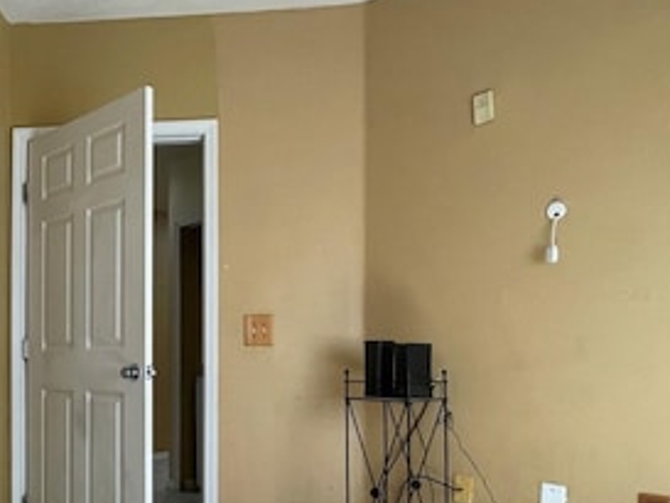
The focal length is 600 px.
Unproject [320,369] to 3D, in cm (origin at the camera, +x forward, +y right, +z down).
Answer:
(271, -9, 54)

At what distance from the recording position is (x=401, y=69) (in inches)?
115

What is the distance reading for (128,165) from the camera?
233 centimetres

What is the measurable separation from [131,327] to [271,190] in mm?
958

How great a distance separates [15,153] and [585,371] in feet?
8.13

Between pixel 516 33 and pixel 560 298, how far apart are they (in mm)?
1005

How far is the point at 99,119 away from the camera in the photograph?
8.02 ft

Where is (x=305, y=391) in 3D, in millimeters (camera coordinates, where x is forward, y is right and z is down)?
(2678, -146, 635)

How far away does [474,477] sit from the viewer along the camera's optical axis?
96.4 inches

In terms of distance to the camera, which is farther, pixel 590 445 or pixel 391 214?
pixel 391 214

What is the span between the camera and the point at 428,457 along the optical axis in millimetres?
2553

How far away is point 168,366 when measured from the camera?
15.1 feet

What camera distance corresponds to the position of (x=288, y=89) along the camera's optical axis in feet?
9.60

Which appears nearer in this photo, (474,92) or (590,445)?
(590,445)

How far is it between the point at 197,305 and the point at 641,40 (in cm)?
332

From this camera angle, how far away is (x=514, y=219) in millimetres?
2557

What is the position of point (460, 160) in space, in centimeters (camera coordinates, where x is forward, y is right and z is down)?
(271, 43, -32)

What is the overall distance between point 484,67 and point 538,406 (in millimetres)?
1308

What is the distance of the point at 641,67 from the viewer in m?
2.42

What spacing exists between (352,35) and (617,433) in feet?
6.35
